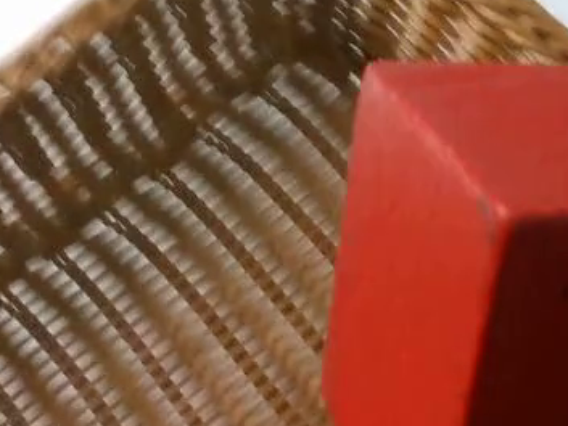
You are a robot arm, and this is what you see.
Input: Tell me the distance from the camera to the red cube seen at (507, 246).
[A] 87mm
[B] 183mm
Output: [A] 87mm
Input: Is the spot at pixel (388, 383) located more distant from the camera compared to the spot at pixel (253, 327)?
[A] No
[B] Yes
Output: [A] No
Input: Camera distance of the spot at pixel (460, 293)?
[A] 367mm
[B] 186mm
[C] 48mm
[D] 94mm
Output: [D] 94mm
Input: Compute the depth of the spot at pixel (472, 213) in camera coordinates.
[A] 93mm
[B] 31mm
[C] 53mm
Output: [A] 93mm
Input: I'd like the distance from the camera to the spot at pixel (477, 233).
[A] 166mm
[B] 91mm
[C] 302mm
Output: [B] 91mm
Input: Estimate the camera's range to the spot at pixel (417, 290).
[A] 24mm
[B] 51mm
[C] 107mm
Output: [C] 107mm
